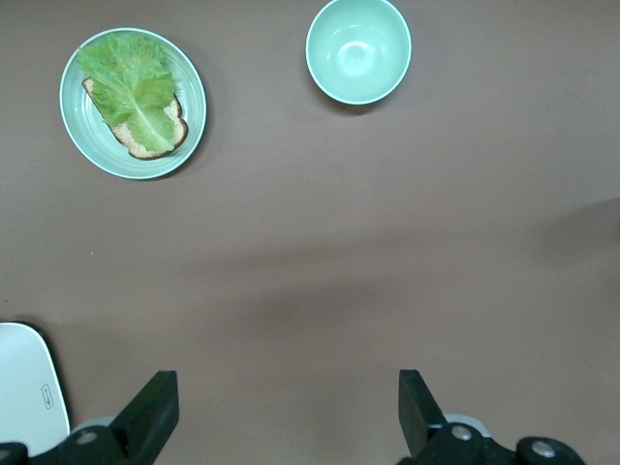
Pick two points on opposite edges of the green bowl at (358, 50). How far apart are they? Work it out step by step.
Real size: about 13.6 cm
Edges: (305, 52), (411, 52)
Size in pixels = 411 - 305 = 106 px
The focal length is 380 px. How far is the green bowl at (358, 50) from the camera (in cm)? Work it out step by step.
Distance from the camera = focal length * real size / size in pixels = 380 * 13.6 / 106 = 48.8 cm
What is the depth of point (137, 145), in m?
0.527
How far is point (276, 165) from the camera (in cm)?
55.4
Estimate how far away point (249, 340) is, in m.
0.601
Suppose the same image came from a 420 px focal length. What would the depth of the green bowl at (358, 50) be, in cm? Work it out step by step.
Distance from the camera = focal length * real size / size in pixels = 420 * 13.6 / 106 = 53.9 cm
